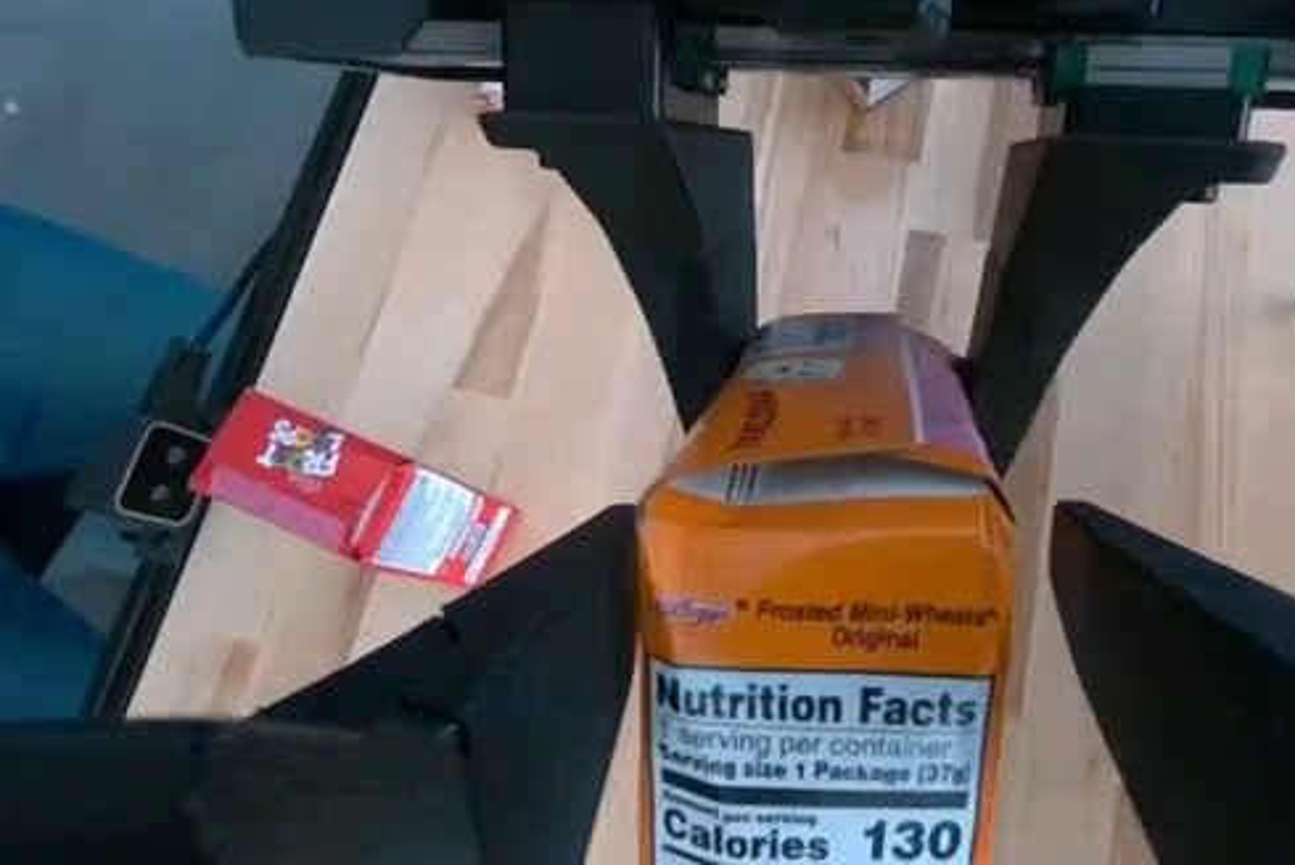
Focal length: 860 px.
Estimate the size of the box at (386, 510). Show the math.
Actual size ≈ 12.6 cm
Edges: (216, 437), (492, 557)
Size in the image = √((492 - 216)² + (557 - 437)²) = 301 px
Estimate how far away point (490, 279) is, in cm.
45.5
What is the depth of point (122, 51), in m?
1.508
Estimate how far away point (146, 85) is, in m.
1.485
